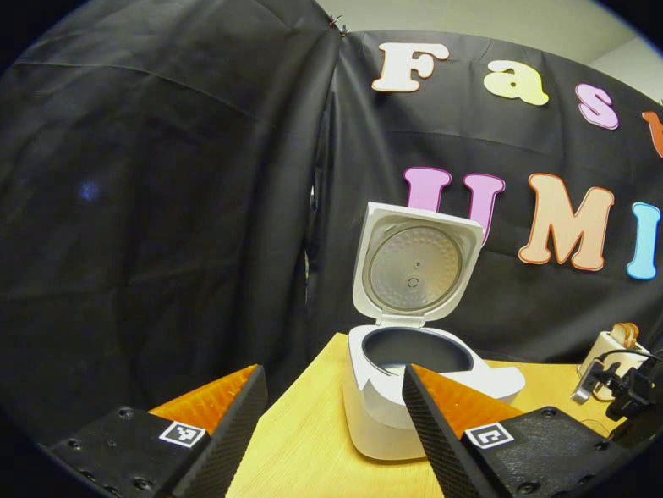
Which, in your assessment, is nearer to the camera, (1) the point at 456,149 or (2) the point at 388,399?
(2) the point at 388,399

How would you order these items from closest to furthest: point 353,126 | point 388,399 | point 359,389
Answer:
point 388,399 → point 359,389 → point 353,126

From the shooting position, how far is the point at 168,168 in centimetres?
38.2

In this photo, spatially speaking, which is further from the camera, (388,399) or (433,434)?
(388,399)

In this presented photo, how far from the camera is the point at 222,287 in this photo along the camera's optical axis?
57.6 centimetres

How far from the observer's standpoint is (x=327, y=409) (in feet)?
1.333

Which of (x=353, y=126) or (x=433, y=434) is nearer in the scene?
(x=433, y=434)

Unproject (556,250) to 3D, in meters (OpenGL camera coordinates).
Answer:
(0.670, -0.003, -0.604)

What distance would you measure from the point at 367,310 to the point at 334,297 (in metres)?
0.363

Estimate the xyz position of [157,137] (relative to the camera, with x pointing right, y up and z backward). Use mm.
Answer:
(-283, 204, -337)

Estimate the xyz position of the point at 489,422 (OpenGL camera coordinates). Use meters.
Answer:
(0.060, -0.076, -0.070)

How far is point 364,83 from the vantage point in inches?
32.49

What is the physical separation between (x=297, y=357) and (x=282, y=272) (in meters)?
0.377

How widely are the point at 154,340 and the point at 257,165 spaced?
0.496 m

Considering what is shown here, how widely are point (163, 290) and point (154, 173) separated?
23.7 cm

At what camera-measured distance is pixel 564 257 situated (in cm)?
59.3

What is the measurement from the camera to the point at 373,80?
0.814 metres

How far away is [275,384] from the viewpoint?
80.0 cm

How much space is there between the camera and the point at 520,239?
2.165 ft

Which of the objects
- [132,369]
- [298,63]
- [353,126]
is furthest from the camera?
[353,126]

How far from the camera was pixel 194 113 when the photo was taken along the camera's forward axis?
38.7cm

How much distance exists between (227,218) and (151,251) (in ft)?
0.676

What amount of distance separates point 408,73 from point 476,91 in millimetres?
257
